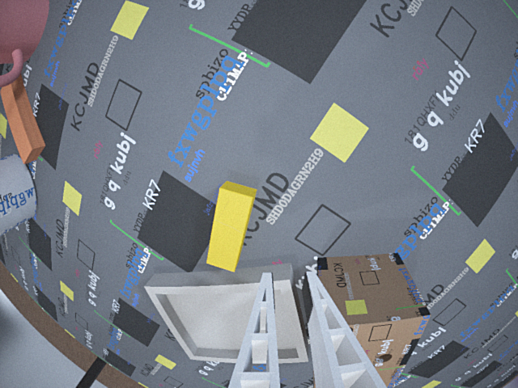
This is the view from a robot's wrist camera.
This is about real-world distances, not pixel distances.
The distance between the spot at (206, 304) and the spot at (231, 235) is 7.4 cm.
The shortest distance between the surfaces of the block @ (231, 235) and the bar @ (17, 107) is 17.6 cm.
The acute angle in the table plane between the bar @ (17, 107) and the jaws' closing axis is 61°.
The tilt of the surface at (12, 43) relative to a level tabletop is 90°.
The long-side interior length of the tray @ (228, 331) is 9.7 cm.
